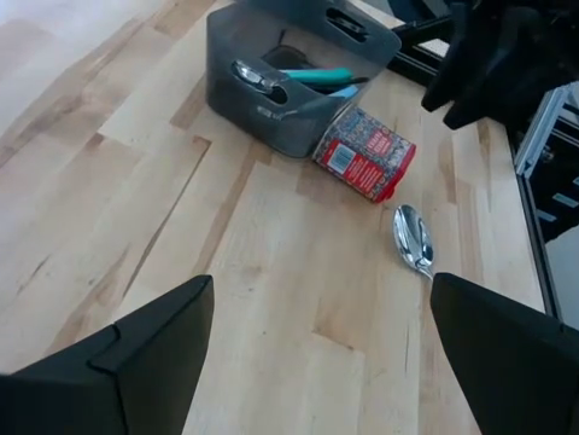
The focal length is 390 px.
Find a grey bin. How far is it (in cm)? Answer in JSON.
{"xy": [263, 32], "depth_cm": 45.9}
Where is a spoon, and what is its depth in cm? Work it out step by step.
Position in the image: (410, 231)
Opposite edges: (401, 205), (424, 274)
Span in pixels = √((424 − 401)² + (274 − 205)²) = 73 px
Physical span ≈ 6.7 cm
Depth = focal length × physical span ÷ span in pixels = 390 × 6.7 ÷ 73 = 35.8 cm
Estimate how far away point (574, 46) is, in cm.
21.4
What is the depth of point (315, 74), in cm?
42.1
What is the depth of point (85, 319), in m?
0.24
